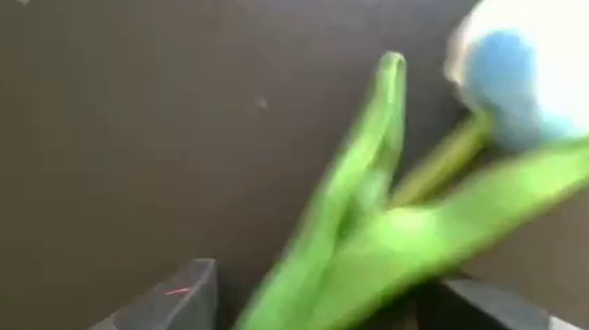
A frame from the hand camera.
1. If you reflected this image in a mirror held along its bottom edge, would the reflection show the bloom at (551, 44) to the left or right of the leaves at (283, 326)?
right
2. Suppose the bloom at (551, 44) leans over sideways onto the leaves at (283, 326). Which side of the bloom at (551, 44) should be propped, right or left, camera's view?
left
